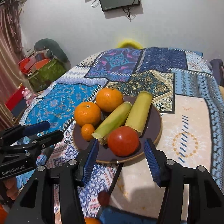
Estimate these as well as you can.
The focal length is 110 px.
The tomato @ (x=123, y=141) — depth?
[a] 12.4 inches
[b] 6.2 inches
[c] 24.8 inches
b
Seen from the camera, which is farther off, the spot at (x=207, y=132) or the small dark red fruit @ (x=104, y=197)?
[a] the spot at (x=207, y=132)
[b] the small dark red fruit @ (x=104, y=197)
a
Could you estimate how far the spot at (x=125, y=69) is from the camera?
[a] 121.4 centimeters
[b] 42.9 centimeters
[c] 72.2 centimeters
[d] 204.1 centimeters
b
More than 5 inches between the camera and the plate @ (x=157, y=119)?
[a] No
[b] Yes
b
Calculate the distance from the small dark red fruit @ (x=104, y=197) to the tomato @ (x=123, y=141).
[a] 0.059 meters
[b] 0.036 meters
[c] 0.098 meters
c
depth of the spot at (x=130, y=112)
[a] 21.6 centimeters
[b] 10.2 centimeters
a
